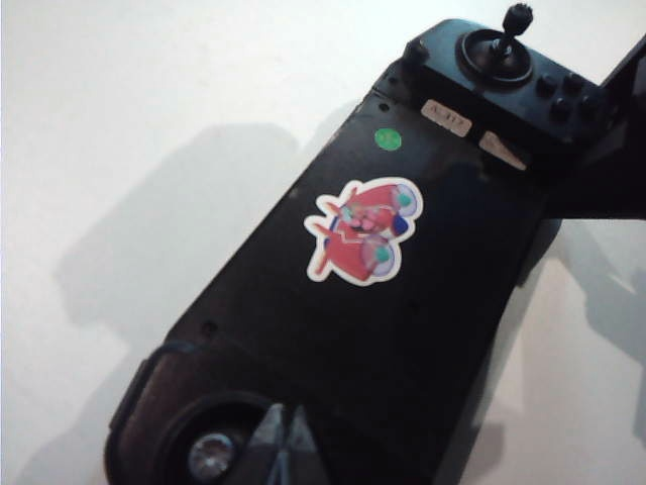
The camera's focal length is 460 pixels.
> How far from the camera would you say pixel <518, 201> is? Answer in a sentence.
Seen from the camera, pixel <518, 201> lies at a depth of 16.5 centimetres.
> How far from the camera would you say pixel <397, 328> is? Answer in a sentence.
Seen from the camera, pixel <397, 328> lies at a depth of 13.4 centimetres.
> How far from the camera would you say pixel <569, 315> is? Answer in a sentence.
Seen from the camera, pixel <569, 315> lies at a depth of 19.7 centimetres.
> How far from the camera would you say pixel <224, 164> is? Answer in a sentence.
Seen from the camera, pixel <224, 164> lies at a depth of 17.2 centimetres.
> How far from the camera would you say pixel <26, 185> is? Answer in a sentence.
Seen from the camera, pixel <26, 185> lies at a depth of 14.7 centimetres.
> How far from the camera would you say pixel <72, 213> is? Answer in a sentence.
Seen from the camera, pixel <72, 213> lies at a depth of 14.8 centimetres.
